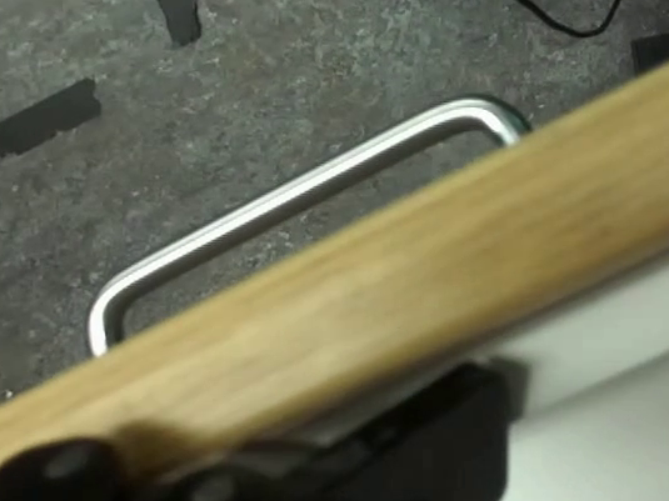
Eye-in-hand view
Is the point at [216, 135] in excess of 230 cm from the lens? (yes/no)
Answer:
no
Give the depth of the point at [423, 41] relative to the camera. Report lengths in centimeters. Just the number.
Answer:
101.7
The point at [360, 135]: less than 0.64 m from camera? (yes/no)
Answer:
no
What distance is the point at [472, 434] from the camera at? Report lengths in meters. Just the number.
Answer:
0.124
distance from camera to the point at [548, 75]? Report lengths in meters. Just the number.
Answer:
0.959
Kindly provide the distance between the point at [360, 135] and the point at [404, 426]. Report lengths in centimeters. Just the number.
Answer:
93.5
